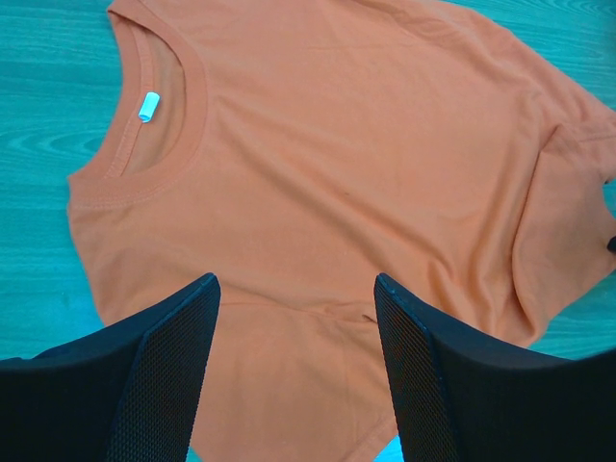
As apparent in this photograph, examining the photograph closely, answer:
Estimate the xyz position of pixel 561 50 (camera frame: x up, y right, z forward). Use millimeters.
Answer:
(228, 309, 458)

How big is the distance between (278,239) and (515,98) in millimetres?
320

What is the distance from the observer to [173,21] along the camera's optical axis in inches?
14.37

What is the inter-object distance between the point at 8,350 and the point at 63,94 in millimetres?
213

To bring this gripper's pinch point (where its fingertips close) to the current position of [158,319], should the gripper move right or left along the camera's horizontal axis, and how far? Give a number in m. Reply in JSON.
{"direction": "left", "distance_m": 0.033}

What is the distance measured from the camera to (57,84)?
12.83 inches

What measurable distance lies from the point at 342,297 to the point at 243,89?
21.7 centimetres

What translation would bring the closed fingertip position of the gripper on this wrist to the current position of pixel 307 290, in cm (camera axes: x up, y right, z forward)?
(-2.7, 0.4, 16.7)

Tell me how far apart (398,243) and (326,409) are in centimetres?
15.4

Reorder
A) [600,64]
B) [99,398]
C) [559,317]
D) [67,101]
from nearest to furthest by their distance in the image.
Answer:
[99,398] < [67,101] < [559,317] < [600,64]

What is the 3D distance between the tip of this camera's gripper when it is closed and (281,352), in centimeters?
16.8

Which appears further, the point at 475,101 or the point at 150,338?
the point at 475,101

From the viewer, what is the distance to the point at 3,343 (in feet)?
0.874

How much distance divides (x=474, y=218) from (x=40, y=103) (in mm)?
405

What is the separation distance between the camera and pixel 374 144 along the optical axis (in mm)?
371

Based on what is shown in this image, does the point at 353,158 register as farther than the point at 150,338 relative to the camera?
Yes

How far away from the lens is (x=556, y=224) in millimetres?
377

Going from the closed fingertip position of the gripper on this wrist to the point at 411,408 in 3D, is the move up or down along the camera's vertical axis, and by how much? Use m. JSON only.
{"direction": "down", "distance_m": 0.026}

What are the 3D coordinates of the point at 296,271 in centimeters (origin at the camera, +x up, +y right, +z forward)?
(-3.1, -1.1, 31.9)

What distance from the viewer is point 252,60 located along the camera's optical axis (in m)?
0.371

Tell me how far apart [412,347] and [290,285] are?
0.224m

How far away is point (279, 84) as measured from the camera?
1.210 feet

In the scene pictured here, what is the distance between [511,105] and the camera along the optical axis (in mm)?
420

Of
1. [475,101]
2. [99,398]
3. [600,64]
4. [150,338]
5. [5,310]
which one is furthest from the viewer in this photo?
[600,64]

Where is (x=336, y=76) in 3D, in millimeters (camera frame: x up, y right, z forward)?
(163, 26, 384)

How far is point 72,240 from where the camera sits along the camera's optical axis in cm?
29.4

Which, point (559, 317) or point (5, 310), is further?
point (559, 317)
